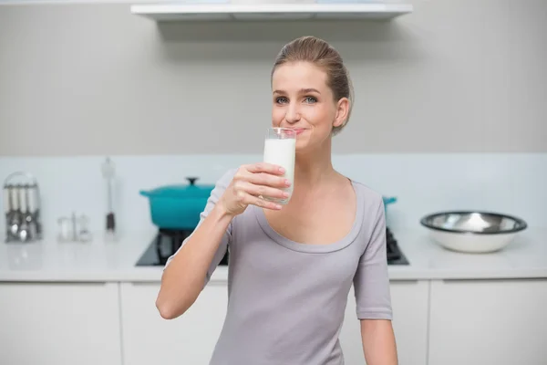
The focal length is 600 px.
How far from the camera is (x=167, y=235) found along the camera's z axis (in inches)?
100.0

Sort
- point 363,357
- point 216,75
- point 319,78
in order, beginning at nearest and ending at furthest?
point 319,78 → point 363,357 → point 216,75

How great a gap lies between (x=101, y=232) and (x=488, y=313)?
167 centimetres

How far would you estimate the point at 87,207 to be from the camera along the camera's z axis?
2.75 metres

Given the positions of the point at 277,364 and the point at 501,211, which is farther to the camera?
the point at 501,211

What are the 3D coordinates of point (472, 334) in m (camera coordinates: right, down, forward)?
(0.72, 0.55, 2.19)

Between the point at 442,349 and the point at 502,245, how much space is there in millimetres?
475

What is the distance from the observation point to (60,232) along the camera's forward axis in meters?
2.55

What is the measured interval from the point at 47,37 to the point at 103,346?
1.37 metres

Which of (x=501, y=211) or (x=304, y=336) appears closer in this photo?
(x=304, y=336)

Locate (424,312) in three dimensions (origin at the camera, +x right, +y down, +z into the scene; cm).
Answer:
(54, 47, 217)

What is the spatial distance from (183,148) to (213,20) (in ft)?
1.89

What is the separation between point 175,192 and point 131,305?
50cm

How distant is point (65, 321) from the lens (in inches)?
85.8

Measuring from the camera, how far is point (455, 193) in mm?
2730

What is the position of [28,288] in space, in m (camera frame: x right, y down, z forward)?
(-0.88, 0.38, 2.18)

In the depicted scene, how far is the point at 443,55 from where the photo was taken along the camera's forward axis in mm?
2652

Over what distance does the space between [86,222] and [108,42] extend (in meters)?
0.79

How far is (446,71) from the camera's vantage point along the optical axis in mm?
2662

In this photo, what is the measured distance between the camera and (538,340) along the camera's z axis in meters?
2.21

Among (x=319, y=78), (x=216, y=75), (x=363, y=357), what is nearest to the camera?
(x=319, y=78)

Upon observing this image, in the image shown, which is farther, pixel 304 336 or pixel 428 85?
pixel 428 85

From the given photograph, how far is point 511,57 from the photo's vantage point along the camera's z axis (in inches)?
105
